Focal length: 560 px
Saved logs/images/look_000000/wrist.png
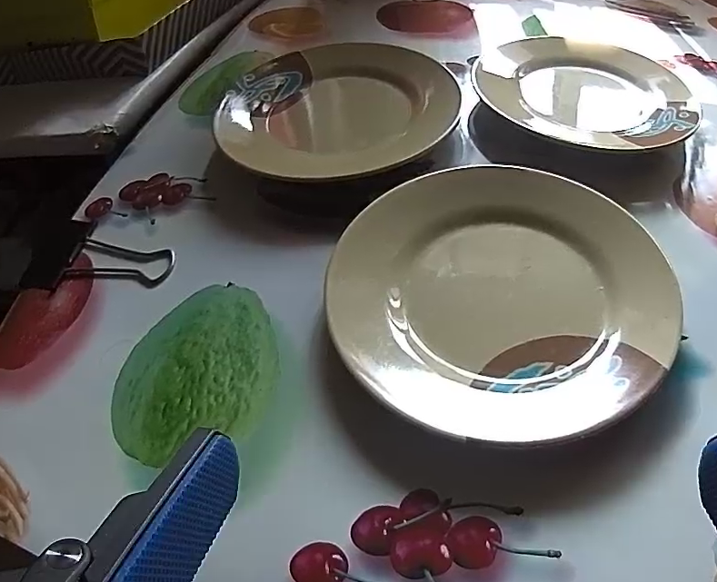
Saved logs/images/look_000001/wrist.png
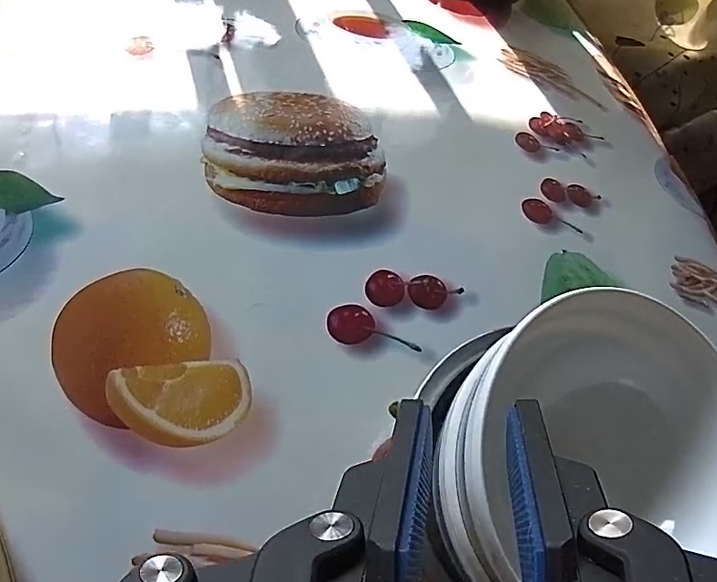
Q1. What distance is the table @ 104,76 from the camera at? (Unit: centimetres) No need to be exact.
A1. 26

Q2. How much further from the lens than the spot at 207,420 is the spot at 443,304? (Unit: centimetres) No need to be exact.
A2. 6

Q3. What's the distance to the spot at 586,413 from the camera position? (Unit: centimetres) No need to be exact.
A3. 15

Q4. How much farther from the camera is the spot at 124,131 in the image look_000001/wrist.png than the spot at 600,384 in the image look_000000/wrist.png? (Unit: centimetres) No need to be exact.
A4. 6

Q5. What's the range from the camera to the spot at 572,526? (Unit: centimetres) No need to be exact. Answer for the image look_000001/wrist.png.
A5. 8

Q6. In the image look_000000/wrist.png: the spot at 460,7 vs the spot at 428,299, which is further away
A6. spot at 460,7

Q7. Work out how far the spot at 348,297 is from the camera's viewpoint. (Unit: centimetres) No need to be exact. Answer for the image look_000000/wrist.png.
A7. 23

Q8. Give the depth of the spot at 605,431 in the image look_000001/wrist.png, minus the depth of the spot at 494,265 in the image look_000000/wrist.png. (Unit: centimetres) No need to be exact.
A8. -8

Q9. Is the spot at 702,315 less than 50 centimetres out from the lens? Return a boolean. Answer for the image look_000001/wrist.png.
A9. True

